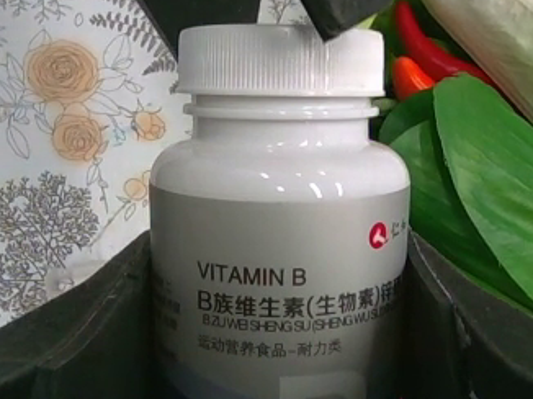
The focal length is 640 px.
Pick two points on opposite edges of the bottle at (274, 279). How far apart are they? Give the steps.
Physical span ≈ 4.4 cm
Edge pixels: (154, 279), (401, 279)
Span in the image = 401 − 154 = 247 px
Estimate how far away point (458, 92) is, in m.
0.287
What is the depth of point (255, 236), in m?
0.103
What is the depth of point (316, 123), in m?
0.109
